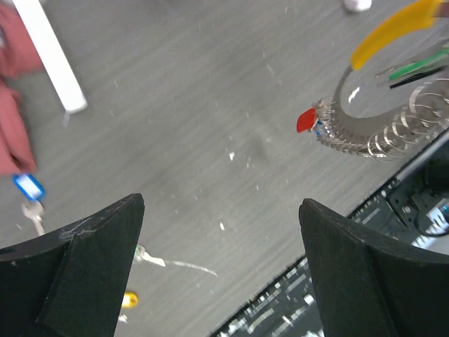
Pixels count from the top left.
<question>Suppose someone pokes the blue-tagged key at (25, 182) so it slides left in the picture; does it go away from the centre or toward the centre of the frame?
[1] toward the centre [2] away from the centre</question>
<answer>2</answer>
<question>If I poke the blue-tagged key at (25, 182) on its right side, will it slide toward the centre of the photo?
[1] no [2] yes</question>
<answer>1</answer>
